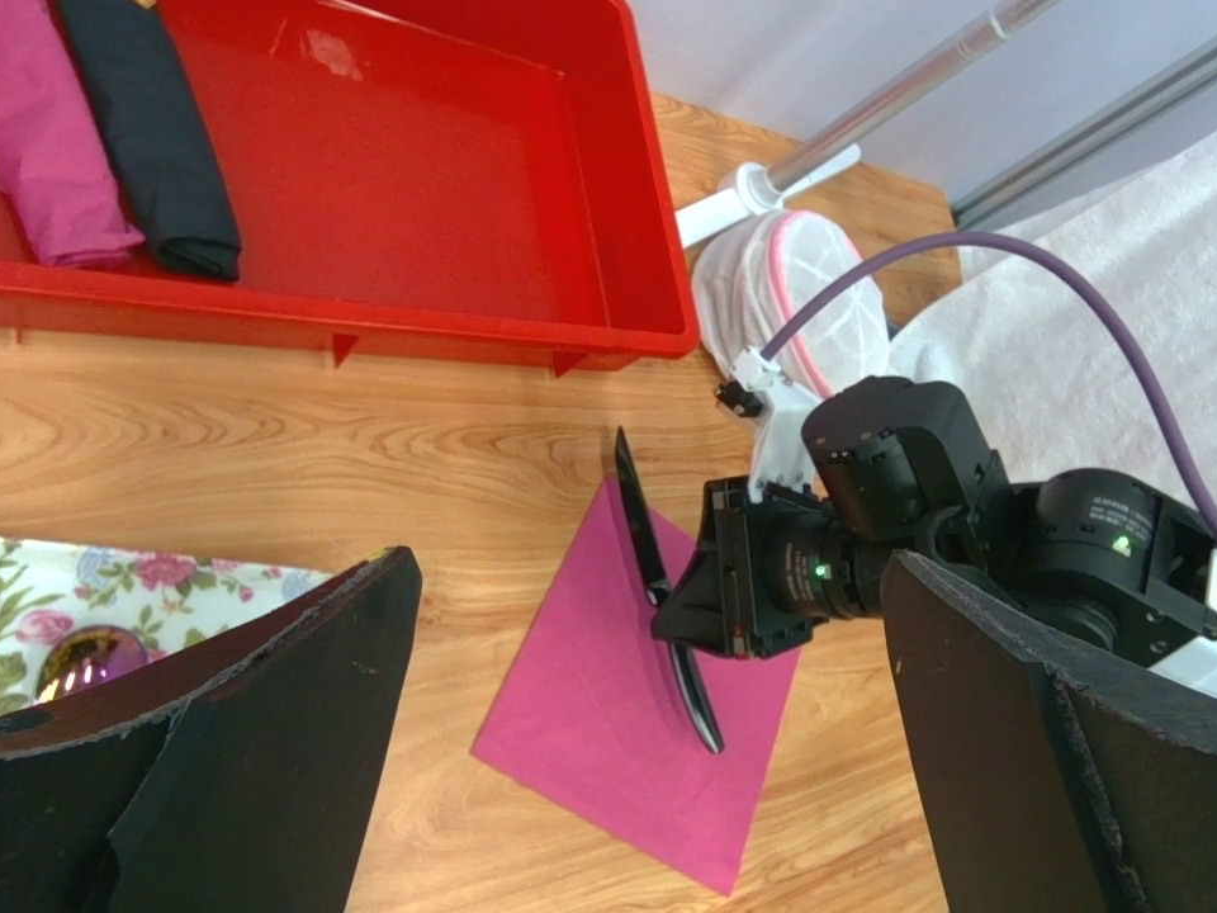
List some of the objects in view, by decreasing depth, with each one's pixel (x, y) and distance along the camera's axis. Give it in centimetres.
white mesh laundry bag: [756, 274]; 60.3 cm
magenta cloth: [588, 715]; 50.2 cm
folded black cloth: [151, 126]; 41.9 cm

